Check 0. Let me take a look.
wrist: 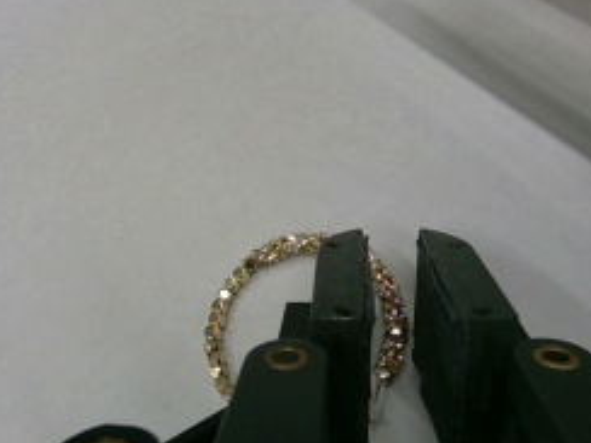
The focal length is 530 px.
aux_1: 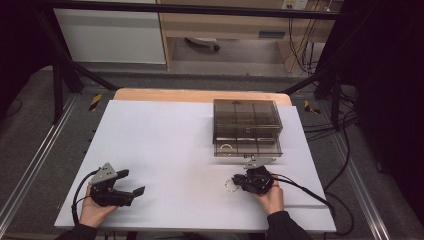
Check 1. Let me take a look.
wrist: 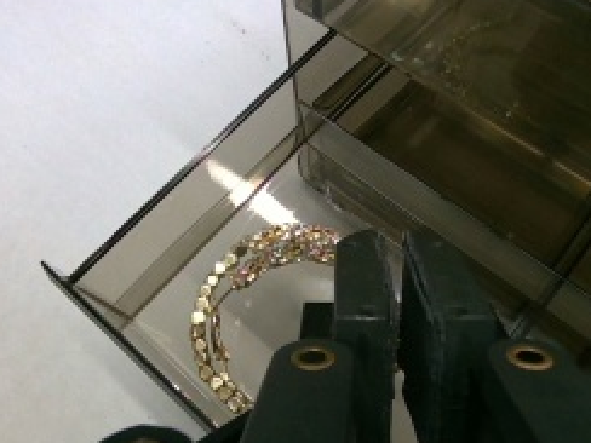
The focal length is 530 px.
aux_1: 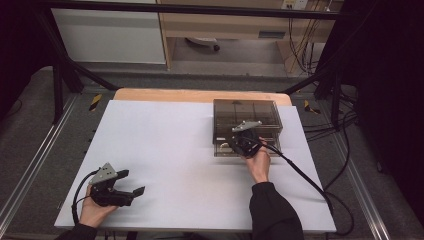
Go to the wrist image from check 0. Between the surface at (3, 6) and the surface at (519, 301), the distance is 199 millimeters.
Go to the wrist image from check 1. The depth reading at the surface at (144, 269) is 120 millimeters.
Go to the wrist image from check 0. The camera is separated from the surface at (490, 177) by 122 millimeters.
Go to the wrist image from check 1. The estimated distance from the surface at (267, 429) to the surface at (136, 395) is 109 millimeters.
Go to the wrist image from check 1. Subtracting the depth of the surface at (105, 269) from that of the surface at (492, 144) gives 73 millimeters.
